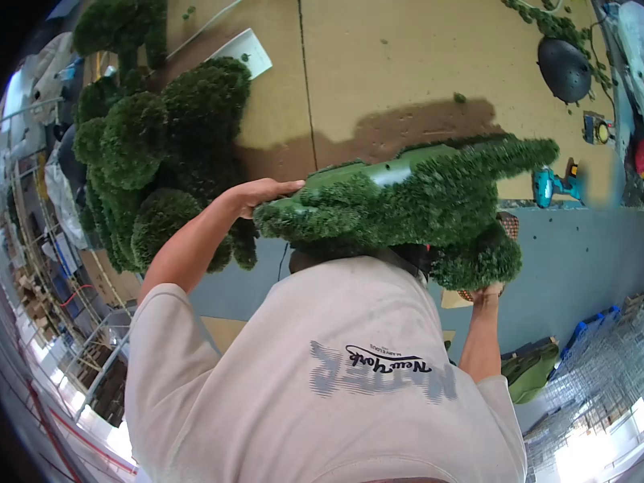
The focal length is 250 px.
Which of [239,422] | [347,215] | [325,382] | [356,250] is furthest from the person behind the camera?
[356,250]

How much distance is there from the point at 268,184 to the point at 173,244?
0.668ft

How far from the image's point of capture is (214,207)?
38.8cm

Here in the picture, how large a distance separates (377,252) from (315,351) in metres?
0.306

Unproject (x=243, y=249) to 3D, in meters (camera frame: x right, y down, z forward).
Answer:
(-0.230, 0.024, 0.701)

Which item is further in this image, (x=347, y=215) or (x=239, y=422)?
(x=347, y=215)

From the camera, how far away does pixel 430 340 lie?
0.326 m

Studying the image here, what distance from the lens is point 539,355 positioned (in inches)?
57.78

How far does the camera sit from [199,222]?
370 mm

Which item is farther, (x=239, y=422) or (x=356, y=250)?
(x=356, y=250)

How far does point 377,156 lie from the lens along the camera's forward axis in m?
0.567

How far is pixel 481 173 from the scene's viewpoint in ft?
1.075

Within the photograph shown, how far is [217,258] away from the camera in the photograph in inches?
18.56

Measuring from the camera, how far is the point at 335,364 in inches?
8.80

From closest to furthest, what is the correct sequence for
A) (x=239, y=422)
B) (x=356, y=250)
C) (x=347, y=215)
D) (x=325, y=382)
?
(x=239, y=422) → (x=325, y=382) → (x=347, y=215) → (x=356, y=250)

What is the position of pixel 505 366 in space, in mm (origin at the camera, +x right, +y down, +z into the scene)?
(1671, 1193, 1605)

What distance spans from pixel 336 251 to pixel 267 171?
1.063 feet

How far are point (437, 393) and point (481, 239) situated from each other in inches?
12.83

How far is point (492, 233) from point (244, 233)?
24.65 inches

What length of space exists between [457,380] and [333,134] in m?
0.558

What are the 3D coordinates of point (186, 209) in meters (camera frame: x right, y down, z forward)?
(-0.275, -0.063, 0.441)

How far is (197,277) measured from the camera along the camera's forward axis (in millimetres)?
362
